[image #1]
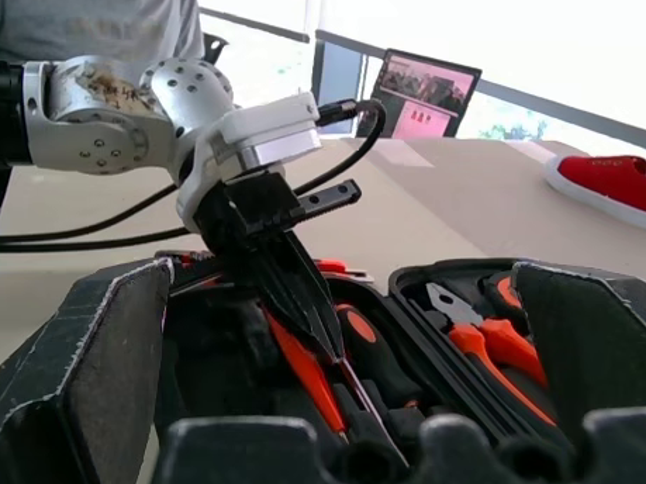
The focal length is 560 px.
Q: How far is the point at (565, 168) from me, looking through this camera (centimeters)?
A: Around 66.6 cm.
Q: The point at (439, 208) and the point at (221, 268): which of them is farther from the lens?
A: The farther one is the point at (439, 208).
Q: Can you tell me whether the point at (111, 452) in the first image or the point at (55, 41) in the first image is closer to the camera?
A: The point at (111, 452) in the first image.
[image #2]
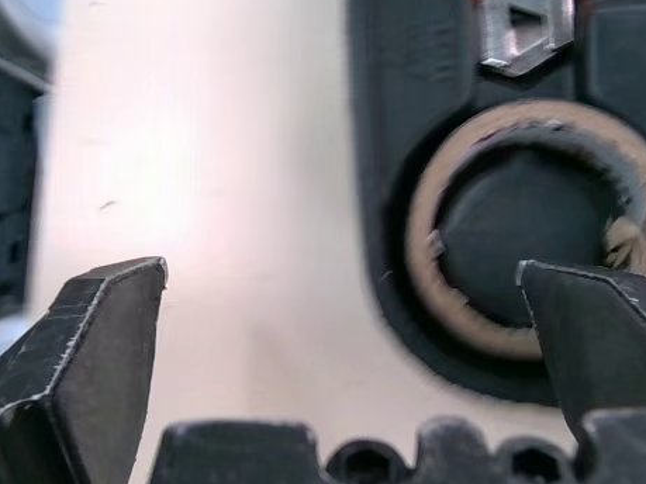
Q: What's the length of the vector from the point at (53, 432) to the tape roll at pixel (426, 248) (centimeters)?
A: 7.5 cm
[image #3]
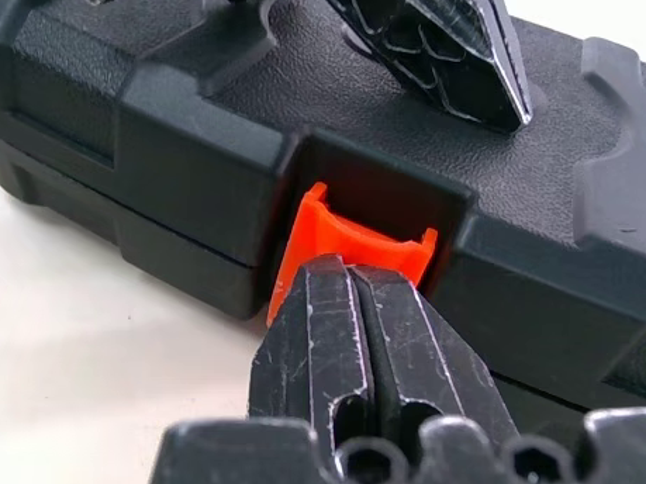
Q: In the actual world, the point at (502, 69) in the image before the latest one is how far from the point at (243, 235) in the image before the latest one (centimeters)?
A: ~7.2 cm
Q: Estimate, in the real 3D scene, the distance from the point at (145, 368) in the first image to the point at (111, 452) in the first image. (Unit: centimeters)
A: It's about 1.8 cm.
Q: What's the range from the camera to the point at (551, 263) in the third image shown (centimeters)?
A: Somewhere near 10.6 cm.
